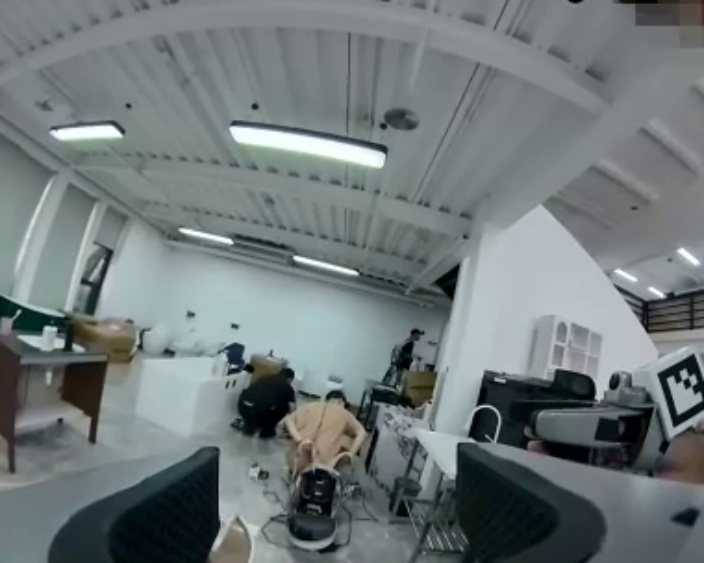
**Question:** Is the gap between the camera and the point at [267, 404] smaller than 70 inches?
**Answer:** No.

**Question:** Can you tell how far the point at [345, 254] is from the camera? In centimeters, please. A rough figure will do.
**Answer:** 485

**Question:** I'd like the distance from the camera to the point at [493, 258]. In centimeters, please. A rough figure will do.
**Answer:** 245

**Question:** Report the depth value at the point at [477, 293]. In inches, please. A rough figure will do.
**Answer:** 93

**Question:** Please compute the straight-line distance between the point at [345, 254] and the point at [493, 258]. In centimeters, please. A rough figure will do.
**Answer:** 279

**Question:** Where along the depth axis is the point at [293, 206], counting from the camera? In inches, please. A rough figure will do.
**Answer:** 153

